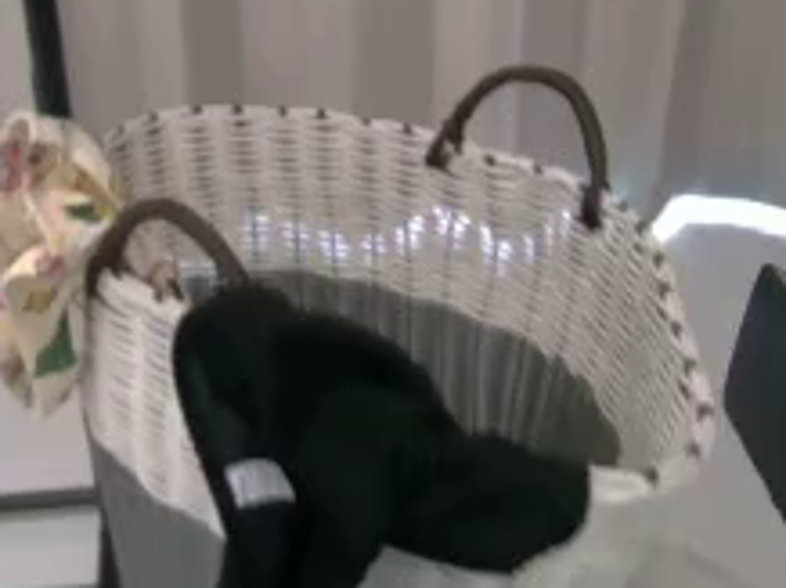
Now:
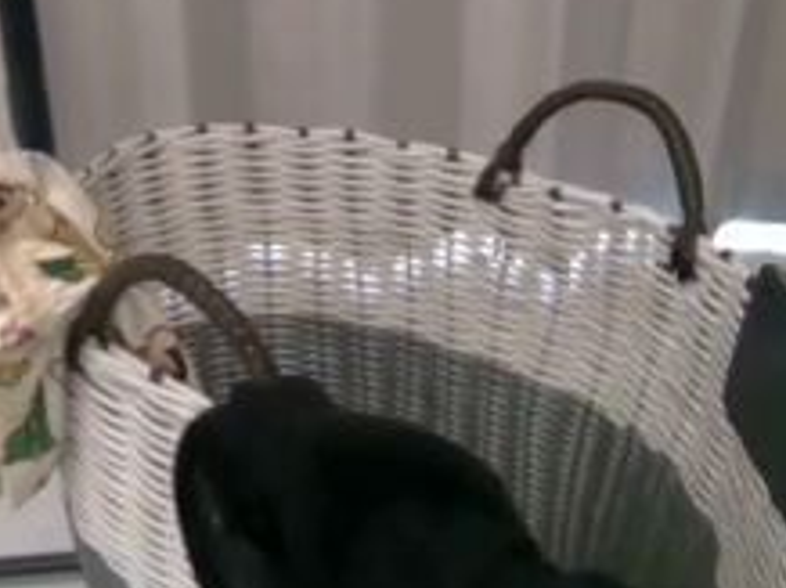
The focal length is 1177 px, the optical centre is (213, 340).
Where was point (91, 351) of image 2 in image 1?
[107, 280]
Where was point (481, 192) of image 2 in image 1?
[430, 161]
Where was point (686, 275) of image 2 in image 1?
[594, 225]
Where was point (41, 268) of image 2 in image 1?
[68, 211]
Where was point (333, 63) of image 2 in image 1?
[316, 56]
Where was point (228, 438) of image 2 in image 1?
[213, 327]
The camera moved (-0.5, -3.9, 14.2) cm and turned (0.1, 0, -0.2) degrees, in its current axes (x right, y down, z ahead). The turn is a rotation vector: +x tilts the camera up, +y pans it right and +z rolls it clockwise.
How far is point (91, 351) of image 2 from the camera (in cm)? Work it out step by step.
In image 1: (107, 280)
Lens distortion: small
With the camera's turn undone = (107, 280) rotated by (-0.1, 0, 0.2) degrees = (107, 282)
Disparity in y = 282 - 351 = -69 px
Pixels from centre = 282 - 340 = -58 px
Depth = (focal length * move down - pixels from centre * move ahead) / disparity = (1177 * (-3.9) - (-58) * 14.2) / (-69) = (-4590.3 - (-823.6)) / (-69) = -3766.7 / (-69) = 54.6 cm
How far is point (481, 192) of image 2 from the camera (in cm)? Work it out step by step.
In image 1: (430, 161)
Lens distortion: small
With the camera's turn undone = (430, 161) rotated by (-0.1, 0, 0.2) degrees = (431, 164)
Disparity in x = 431 - 481 = -50 px
Pixels from centre = 431 - 213 = 218 px
Depth = (focal length * move right - pixels from centre * move ahead) / disparity = (1177 * (-0.5) - 218 * 14.2) / (-50) = (-588.5 - 3095.6) / (-50) = -3684.1 / (-50) = 73.7 cm
